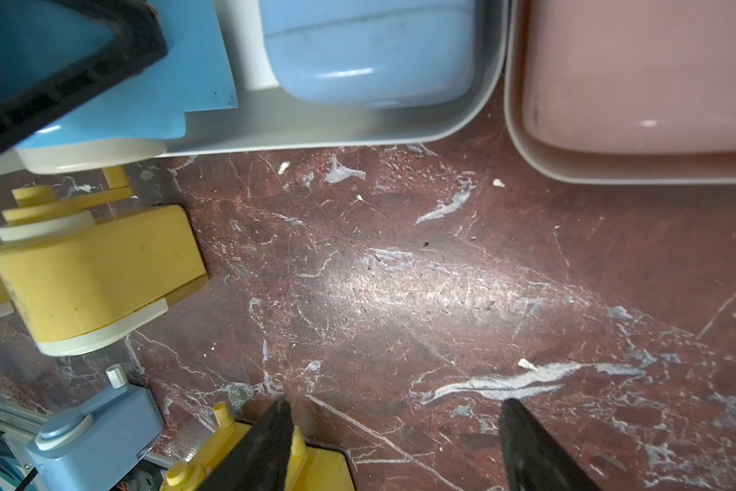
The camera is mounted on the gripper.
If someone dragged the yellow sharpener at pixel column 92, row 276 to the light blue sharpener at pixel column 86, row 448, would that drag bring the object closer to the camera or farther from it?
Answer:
farther
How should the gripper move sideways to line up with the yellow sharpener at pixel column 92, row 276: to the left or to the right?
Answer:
left
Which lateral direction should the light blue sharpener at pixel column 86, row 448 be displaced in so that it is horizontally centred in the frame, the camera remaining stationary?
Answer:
right
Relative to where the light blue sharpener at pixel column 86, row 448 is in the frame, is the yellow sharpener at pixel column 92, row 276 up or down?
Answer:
up
